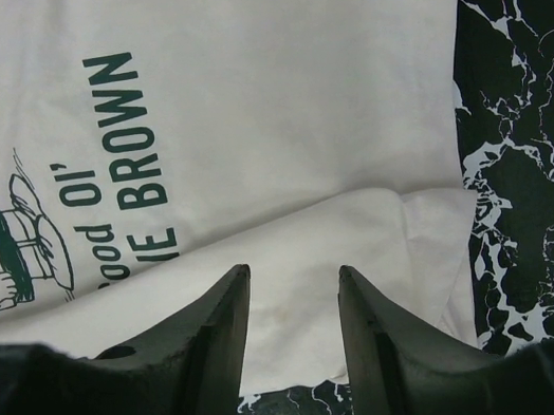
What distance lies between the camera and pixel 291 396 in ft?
0.95

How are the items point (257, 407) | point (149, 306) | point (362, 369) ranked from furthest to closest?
point (257, 407) → point (149, 306) → point (362, 369)

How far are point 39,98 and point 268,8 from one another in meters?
0.14

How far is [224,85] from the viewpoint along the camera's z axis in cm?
23.5

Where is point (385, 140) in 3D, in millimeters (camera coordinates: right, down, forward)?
(61, -37, 232)

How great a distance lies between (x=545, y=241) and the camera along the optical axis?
24.3 centimetres

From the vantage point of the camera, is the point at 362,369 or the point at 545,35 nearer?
the point at 362,369

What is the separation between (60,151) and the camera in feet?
0.84

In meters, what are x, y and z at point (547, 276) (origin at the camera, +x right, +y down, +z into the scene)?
(0.169, 0.043, 0.248)

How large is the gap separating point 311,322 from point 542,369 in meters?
0.23

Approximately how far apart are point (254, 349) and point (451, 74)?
0.672 ft

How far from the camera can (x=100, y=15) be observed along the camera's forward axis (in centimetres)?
23.5

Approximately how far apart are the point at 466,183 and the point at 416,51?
0.268 feet

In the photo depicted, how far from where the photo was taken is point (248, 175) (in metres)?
0.24

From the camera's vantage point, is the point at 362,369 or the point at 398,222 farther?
the point at 398,222

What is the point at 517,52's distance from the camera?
0.22 m

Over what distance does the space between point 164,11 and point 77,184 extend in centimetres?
11.4

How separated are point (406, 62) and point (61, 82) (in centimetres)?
19.6

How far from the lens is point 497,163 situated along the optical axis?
0.774 ft

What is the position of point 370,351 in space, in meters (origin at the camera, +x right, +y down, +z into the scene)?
(0.021, 0.033, 0.092)

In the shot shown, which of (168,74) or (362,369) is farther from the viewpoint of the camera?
(168,74)

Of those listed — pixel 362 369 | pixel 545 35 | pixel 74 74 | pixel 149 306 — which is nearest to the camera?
pixel 362 369

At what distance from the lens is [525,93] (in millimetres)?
226
